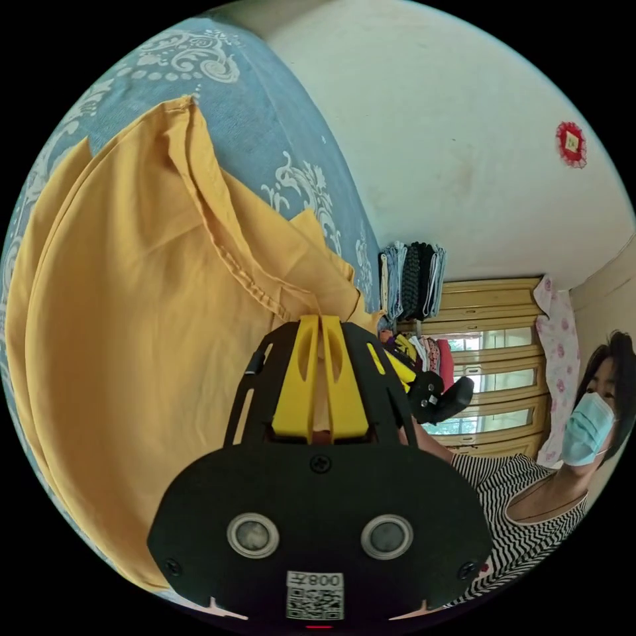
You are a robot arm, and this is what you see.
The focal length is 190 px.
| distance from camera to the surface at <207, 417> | 11.3cm. |
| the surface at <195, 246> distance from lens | 11.0cm. |
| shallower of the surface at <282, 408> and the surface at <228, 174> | The surface at <282, 408>. |
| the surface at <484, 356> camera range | 126.6cm. |
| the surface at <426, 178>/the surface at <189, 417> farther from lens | The surface at <426, 178>. |
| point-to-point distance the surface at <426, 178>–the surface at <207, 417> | 96.9cm. |
